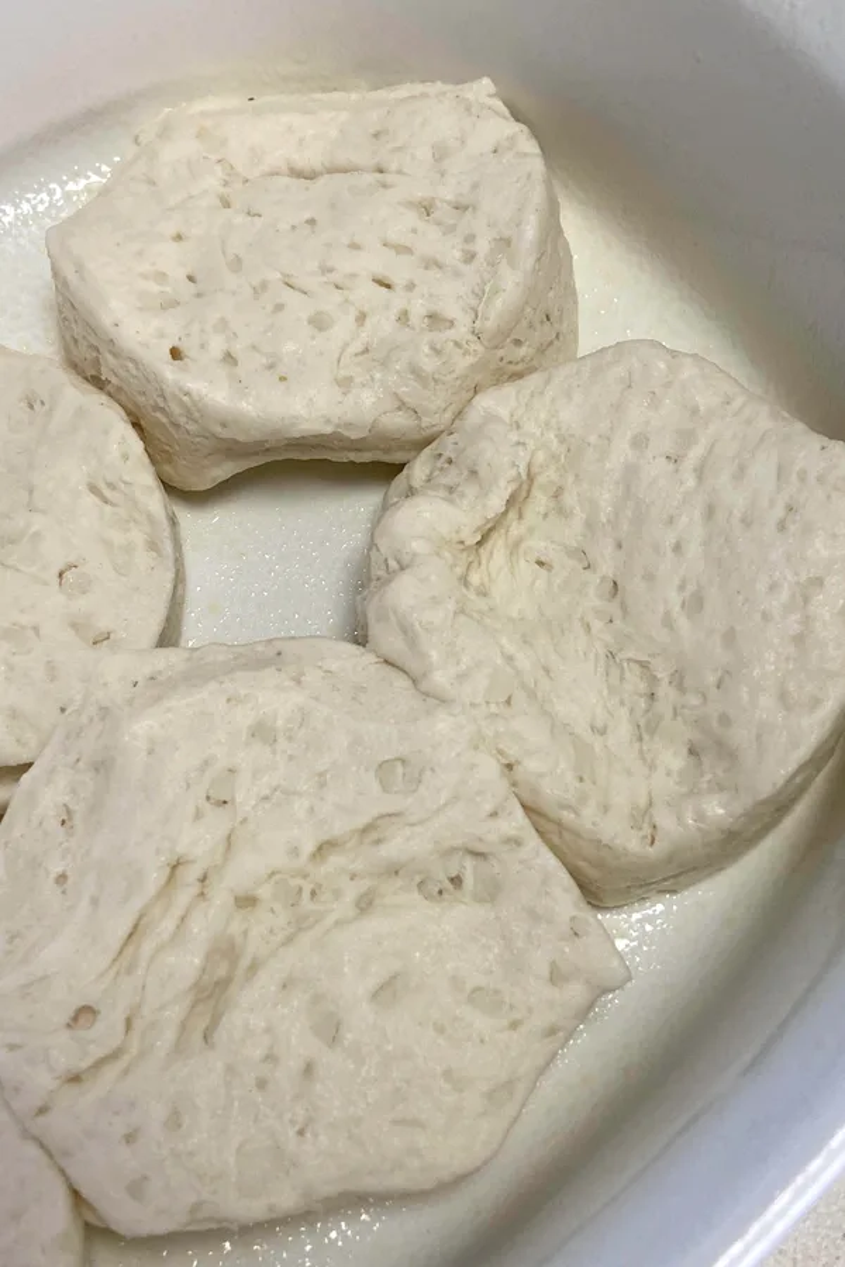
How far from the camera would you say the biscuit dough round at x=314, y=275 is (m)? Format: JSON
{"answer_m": 0.217}

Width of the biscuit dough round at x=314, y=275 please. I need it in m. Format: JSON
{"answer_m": 0.067}

